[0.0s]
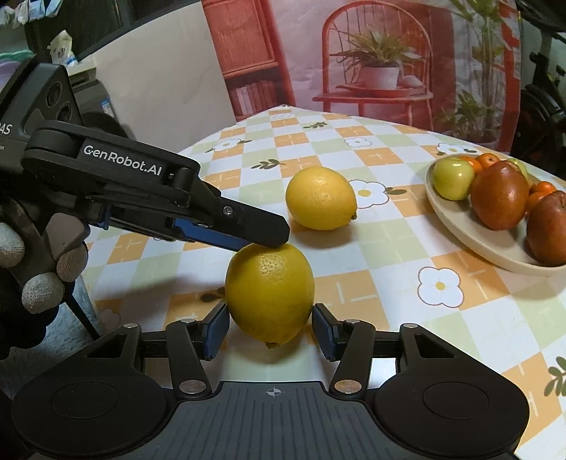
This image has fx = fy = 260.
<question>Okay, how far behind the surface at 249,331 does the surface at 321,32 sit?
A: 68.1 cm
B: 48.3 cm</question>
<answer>B</answer>
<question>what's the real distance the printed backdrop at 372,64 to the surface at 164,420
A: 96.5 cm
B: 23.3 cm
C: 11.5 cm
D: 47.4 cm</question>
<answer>A</answer>
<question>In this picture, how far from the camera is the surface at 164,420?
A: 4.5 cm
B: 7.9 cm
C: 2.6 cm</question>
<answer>A</answer>
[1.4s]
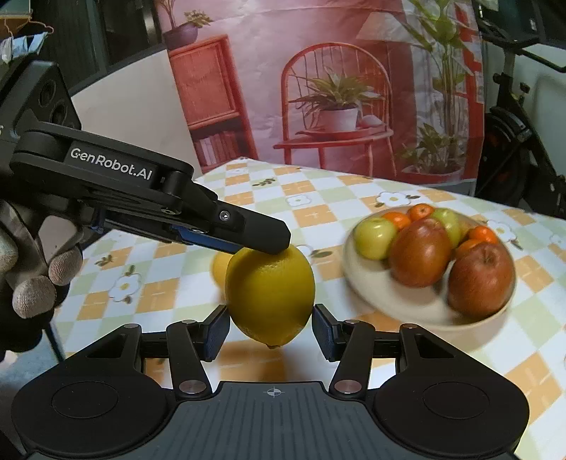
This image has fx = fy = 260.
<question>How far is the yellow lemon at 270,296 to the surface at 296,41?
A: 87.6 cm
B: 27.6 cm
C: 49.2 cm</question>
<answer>A</answer>
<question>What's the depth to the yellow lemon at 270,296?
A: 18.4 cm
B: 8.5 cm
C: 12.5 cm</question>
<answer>C</answer>
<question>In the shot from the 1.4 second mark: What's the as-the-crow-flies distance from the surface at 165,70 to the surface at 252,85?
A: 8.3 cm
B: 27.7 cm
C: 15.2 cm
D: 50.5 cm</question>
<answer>D</answer>
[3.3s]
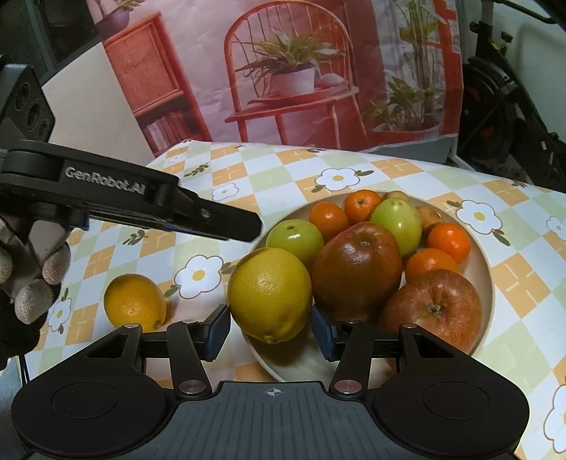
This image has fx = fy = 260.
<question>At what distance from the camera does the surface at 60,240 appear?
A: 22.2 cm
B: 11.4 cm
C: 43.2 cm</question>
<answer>B</answer>
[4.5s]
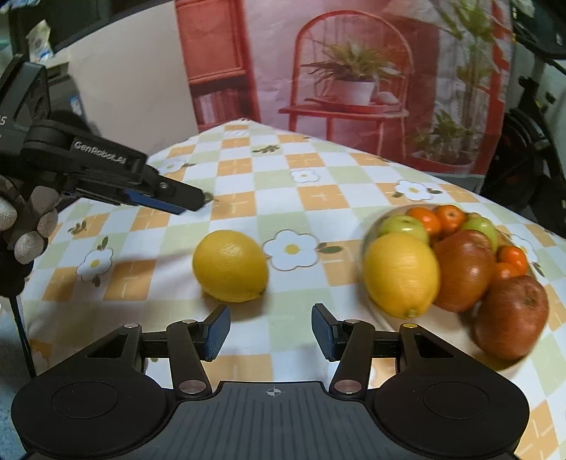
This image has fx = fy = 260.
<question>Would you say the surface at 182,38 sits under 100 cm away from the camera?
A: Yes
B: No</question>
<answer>A</answer>
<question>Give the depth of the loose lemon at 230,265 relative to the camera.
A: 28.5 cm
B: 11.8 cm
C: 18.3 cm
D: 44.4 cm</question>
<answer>C</answer>
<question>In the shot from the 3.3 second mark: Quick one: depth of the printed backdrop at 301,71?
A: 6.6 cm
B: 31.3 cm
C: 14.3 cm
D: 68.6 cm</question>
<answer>D</answer>
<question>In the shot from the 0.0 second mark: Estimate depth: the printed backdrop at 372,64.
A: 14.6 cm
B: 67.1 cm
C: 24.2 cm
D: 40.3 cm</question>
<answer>B</answer>
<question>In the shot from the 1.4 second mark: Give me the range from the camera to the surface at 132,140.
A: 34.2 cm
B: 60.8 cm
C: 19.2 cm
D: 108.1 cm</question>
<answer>D</answer>
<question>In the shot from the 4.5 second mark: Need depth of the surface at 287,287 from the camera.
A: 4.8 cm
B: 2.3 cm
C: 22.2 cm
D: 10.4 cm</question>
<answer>C</answer>
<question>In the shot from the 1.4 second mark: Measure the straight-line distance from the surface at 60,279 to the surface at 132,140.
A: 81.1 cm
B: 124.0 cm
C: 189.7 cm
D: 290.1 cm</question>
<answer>B</answer>
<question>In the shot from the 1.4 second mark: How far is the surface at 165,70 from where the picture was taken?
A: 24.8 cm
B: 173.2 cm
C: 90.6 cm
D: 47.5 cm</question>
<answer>C</answer>
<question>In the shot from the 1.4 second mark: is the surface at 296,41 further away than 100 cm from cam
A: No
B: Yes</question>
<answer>A</answer>
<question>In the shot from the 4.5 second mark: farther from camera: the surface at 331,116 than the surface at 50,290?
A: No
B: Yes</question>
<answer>B</answer>
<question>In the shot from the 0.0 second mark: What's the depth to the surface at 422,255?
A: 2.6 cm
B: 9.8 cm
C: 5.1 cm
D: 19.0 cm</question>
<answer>D</answer>
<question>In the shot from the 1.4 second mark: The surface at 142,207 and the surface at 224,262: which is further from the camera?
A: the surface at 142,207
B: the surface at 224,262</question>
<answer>B</answer>
